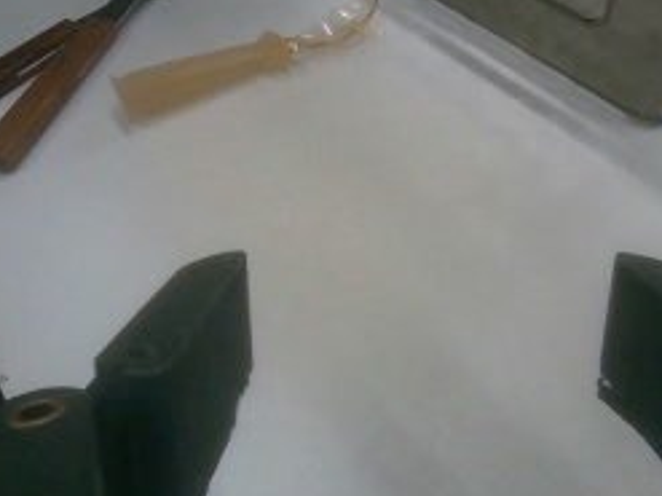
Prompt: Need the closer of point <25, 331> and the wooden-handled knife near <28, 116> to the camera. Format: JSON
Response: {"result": "point <25, 331>"}

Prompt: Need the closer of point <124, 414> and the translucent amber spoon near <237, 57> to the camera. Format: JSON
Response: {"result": "point <124, 414>"}

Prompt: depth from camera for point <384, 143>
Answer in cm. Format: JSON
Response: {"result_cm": 24.1}

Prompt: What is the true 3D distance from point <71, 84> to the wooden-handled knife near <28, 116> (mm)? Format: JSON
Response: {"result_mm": 27}

